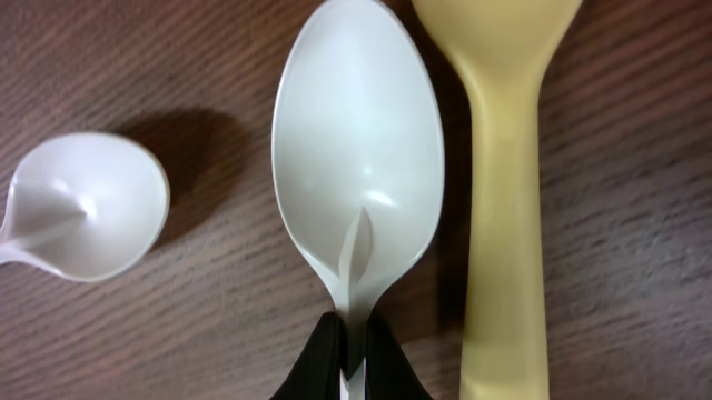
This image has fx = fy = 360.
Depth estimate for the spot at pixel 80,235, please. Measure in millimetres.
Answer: Looks like 101 millimetres.
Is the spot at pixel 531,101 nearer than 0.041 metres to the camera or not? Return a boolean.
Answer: False
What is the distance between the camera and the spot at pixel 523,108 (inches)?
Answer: 2.9 inches, roughly.
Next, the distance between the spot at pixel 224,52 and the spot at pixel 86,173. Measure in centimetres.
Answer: Somewhere around 4.8 centimetres.
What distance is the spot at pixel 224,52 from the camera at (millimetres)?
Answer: Looks like 87 millimetres.
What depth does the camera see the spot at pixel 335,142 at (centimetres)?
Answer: The depth is 8.2 centimetres.
